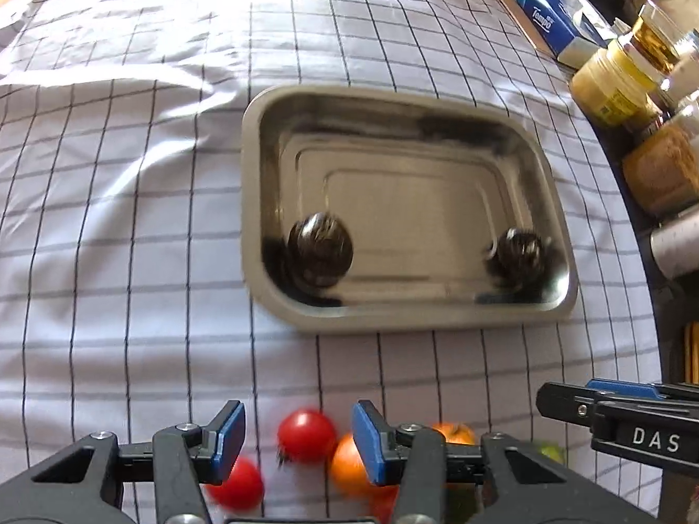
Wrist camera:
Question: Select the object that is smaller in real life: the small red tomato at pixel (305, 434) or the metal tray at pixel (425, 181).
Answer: small red tomato

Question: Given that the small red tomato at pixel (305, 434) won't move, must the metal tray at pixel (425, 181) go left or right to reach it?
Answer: left

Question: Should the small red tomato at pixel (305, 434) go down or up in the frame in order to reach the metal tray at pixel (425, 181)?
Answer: up

